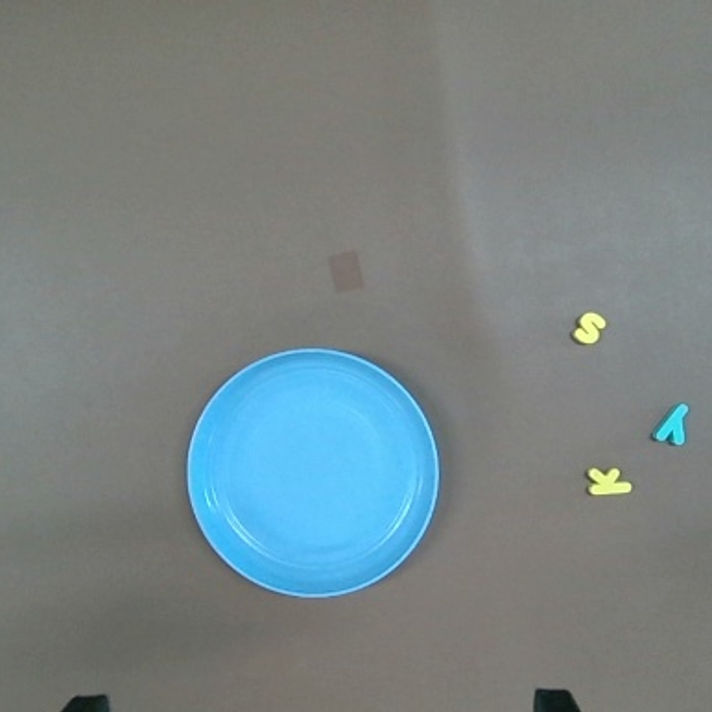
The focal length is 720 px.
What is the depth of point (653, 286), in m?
0.570
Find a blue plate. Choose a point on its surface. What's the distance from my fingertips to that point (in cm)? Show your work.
Where the fingertips would meet: at (326, 706), depth ≈ 16.4 cm
Blue plate: at (314, 460), depth ≈ 58.1 cm
Ahead = object depth - fingertip depth = 58.1 - 16.4 = 41.7 cm
Right of the fingertips ≈ -3.5 cm
Down from the fingertips ≈ -4.3 cm
Total distance = sqrt(ahead^2 + right^2 + down^2) = sqrt(41.7^2 + (-3.5)^2 + (-4.3)^2) = 42.1 cm
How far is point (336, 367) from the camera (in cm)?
56.8
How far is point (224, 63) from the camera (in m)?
0.553
